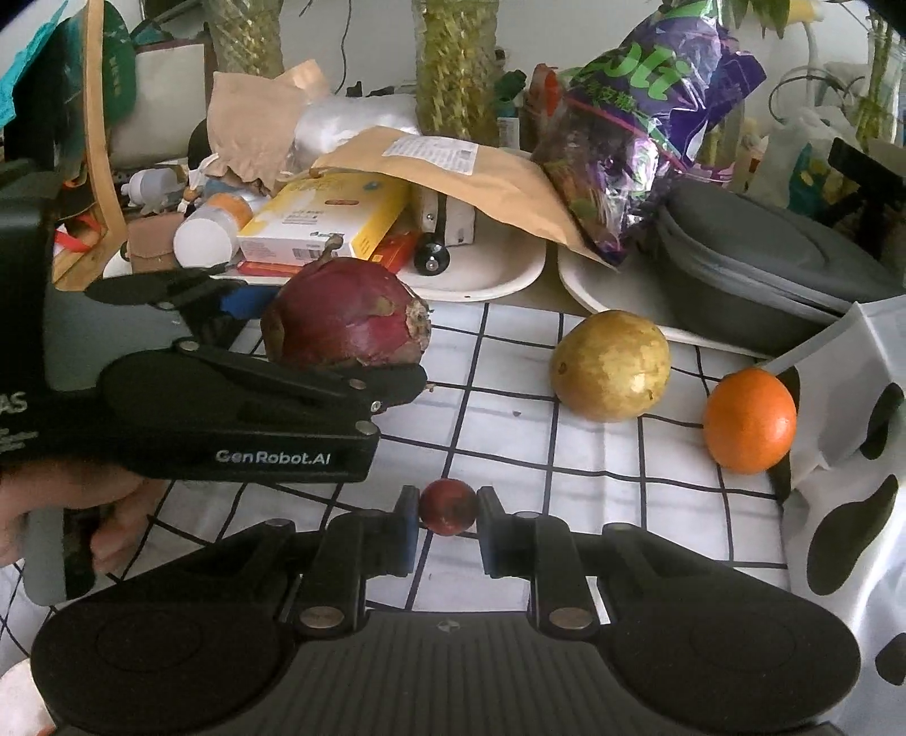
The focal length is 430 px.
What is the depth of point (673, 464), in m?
0.186
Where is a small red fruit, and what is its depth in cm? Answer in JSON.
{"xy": [449, 505], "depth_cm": 12.5}
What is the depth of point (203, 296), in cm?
16.7
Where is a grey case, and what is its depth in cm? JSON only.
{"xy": [765, 249], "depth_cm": 17.7}
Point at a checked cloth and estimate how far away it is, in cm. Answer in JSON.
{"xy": [510, 453], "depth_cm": 19.5}
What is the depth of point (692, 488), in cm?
17.6
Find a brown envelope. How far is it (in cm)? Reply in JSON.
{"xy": [453, 170], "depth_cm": 23.5}
